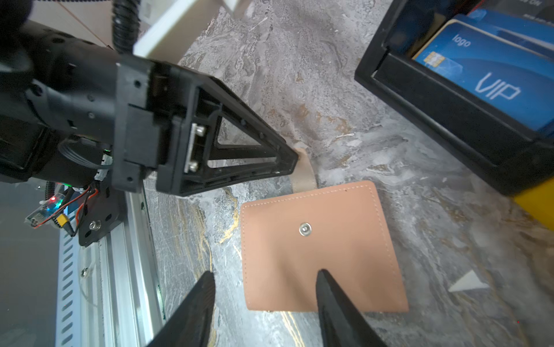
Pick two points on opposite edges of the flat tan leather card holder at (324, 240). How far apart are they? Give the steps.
Physical size ≈ 10.5 cm
Opposite edges: (240, 231), (388, 230)
Apparent size = √((388 − 240)² + (231 − 230)²) = 148 px
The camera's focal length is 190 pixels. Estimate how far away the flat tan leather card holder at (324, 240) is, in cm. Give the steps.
Depth = focal length × physical size ÷ apparent size = 190 × 10.5 ÷ 148 = 13.5 cm
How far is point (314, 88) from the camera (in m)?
0.203
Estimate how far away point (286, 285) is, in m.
0.137
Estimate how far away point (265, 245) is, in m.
0.148
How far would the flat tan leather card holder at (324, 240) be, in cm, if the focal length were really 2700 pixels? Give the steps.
Depth = focal length × physical size ÷ apparent size = 2700 × 10.5 ÷ 148 = 191.6 cm
